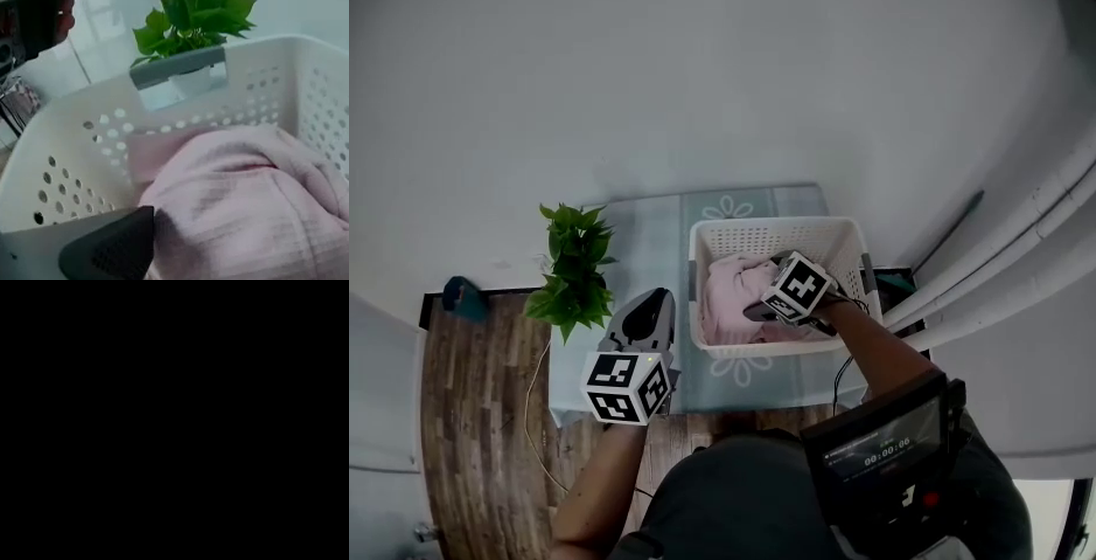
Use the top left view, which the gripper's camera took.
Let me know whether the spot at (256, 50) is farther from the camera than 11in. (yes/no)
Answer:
No
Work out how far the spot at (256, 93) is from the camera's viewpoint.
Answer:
16.9cm or so.
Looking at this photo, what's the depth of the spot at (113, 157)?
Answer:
Close to 19.9cm.
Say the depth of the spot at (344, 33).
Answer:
21.6cm from the camera.
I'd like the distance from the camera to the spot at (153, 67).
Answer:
Roughly 15.2cm from the viewpoint.
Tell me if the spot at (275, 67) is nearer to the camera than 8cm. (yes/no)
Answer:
No
